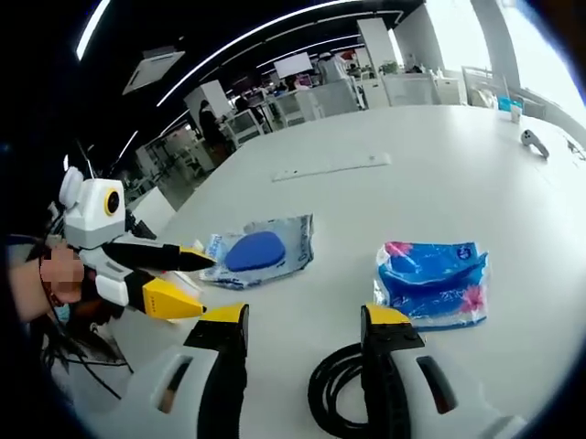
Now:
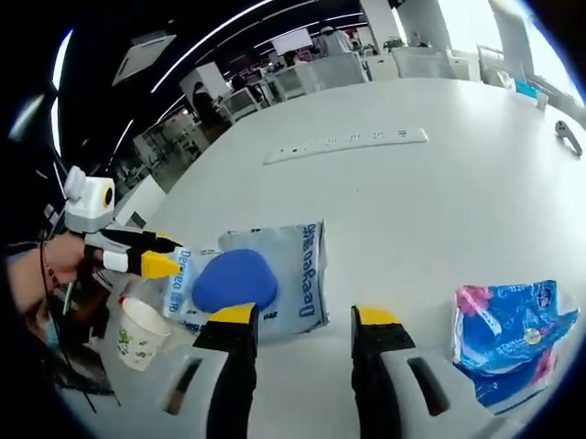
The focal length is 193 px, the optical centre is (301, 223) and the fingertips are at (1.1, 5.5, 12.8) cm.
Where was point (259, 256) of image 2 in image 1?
[275, 235]
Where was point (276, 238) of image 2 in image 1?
[284, 224]
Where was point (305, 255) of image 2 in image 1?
[302, 231]
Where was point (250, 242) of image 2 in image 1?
[268, 228]
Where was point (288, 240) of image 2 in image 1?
[292, 225]
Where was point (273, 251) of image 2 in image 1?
[283, 232]
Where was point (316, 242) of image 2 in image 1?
[308, 226]
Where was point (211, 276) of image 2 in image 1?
[238, 251]
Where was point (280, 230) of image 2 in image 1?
[287, 220]
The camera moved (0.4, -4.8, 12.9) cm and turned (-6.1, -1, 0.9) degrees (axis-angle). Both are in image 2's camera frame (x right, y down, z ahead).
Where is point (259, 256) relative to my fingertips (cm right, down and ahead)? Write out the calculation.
Match in image 1: (275, 235)
Lens distortion: small
Without the rotation = (275, 235) rotated by (6.1, 1, -0.9) degrees = (278, 215)
Shift in y = 215 - 256 = -41 px
Pixels from centre = 215 - 223 = -8 px
Depth = (focal length · move down - pixels from centre · move ahead) / shift = (193 · (-4.8) - (-8) · 12.9) / (-41) = (-926.4 - (-103.2)) / (-41) = -823.2 / (-41) = 20.1 cm
Right of the camera ≈ -4.5 cm
Down from the camera ≈ 3.6 cm
From the fingertips = (right, down, depth) - fingertips = (-4.5, 3.6, 20.1) - (1.1, 5.5, 12.8) = (-5.6, -1.9, 7.3) cm
Would the fingertips close on that exact spot? no
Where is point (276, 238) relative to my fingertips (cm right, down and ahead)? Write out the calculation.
Match in image 1: (284, 224)
Lens distortion: small
Without the rotation = (284, 224) rotated by (6.1, 1, -0.9) degrees = (287, 204)
Shift in y = 204 - 238 = -34 px
Pixels from centre = 204 - 223 = -19 px
Depth = (focal length · move down - pixels from centre · move ahead) / shift = (193 · (-4.8) - (-19) · 12.9) / (-34) = (-926.4 - (-245.1)) / (-34) = -681.3 / (-34) = 20.0 cm
Right of the camera = (x - centre x) · depth / focal length = (276 - 301) · 20.0 / 193 = -2.6 cm
Down from the camera = (y - centre y) · depth / focal length = (238 - 223) · 20.0 / 193 = 1.6 cm
From the fingertips = (right, down, depth) - fingertips = (-2.6, 1.6, 20.0) - (1.1, 5.5, 12.8) = (-3.7, -3.9, 7.2) cm
Would the fingertips close on that exact spot? no
